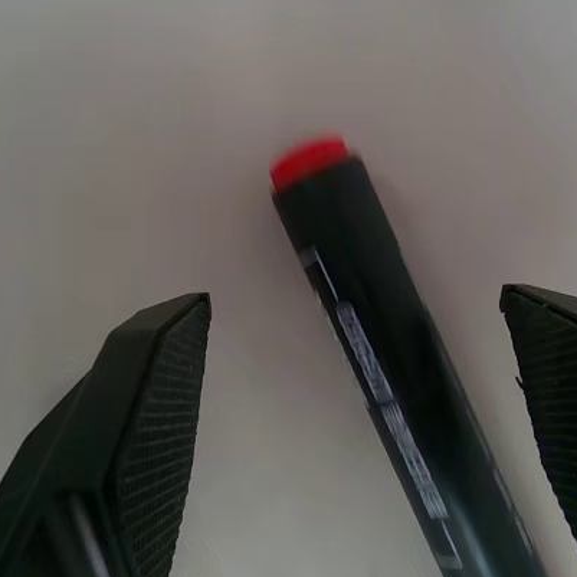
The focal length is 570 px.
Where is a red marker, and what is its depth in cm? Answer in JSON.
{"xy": [394, 377], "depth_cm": 10.8}
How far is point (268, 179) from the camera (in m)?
0.124
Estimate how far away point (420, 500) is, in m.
0.110
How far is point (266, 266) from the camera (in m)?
0.121
